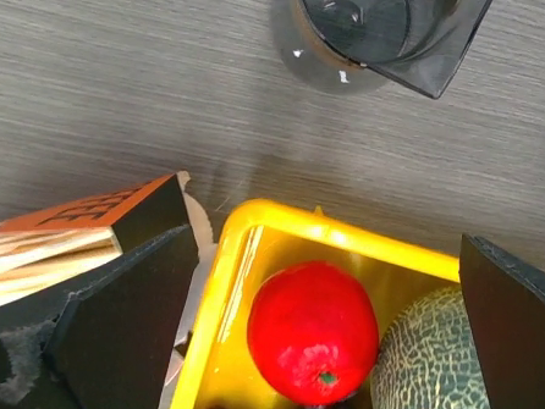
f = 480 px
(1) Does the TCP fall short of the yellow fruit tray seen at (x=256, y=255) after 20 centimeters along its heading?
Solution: No
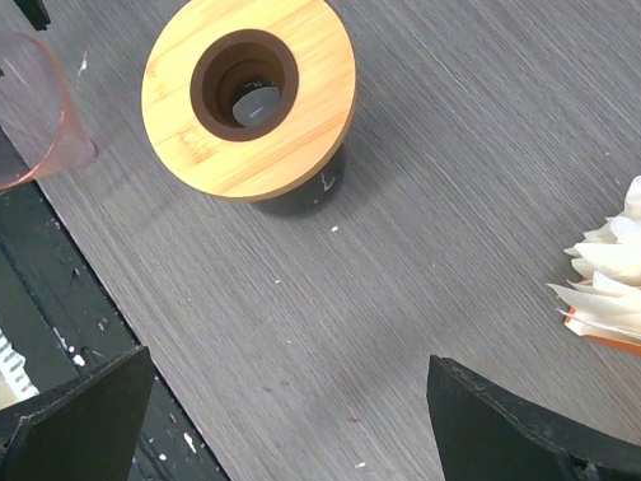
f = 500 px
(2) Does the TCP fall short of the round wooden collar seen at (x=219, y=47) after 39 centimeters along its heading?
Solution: No
